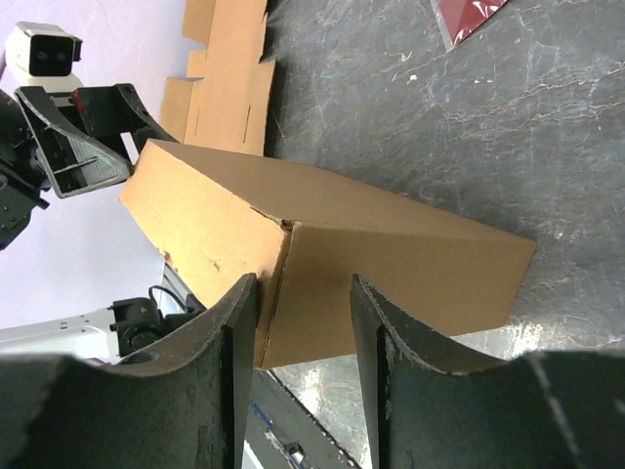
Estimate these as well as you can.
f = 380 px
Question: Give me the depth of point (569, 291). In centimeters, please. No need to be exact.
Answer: roughly 22 centimetres

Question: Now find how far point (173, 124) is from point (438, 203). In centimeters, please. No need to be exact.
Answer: roughly 72 centimetres

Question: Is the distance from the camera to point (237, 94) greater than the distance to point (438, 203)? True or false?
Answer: true

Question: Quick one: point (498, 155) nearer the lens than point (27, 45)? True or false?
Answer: true

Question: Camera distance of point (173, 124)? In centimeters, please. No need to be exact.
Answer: roughly 85 centimetres

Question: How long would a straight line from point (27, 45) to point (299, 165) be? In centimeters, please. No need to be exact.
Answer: roughly 27 centimetres

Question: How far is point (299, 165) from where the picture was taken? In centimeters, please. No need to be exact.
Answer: roughly 38 centimetres

